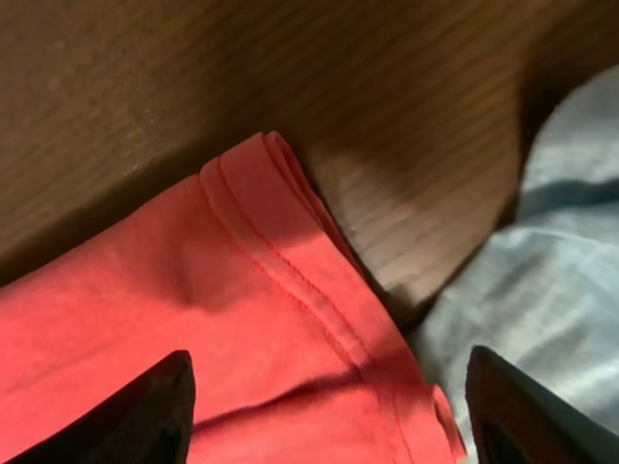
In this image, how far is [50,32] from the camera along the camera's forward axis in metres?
0.114

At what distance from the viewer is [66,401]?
14.4 cm

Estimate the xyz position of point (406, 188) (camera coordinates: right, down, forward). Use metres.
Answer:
(0.029, -0.013, 0.123)

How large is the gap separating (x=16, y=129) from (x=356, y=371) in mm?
125

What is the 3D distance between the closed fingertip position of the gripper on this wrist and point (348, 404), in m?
0.048

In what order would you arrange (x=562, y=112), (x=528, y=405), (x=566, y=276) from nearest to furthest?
(x=528, y=405)
(x=562, y=112)
(x=566, y=276)

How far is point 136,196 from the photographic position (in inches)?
5.03

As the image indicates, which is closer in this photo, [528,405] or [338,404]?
[528,405]

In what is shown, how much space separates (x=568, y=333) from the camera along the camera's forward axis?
12.7 centimetres

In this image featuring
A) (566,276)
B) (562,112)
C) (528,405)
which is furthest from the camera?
(566,276)

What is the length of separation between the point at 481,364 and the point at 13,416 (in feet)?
0.505

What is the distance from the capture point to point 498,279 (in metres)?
0.126

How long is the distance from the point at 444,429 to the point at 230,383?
0.237ft

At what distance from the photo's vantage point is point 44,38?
0.114m

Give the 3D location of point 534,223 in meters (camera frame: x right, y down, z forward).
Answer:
(0.066, -0.002, 0.119)

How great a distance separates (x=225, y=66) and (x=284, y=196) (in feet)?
0.128

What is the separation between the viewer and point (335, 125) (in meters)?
0.118

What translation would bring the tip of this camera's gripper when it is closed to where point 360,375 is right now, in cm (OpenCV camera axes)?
(1.3, 1.2, 4.0)

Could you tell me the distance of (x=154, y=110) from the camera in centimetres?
11.9

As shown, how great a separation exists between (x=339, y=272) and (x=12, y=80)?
0.107 m

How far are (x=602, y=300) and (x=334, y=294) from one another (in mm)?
82

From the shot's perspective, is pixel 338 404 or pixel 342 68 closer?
pixel 342 68

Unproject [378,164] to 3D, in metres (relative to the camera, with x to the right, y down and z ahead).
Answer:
(0.020, -0.020, 0.121)

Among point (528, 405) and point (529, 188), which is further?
point (529, 188)

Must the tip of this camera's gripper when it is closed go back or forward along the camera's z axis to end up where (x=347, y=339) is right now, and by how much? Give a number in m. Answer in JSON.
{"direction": "forward", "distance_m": 0.037}

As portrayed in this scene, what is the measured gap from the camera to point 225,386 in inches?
5.44

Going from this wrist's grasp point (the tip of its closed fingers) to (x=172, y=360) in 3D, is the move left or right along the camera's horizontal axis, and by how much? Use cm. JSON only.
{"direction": "left", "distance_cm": 3.2}
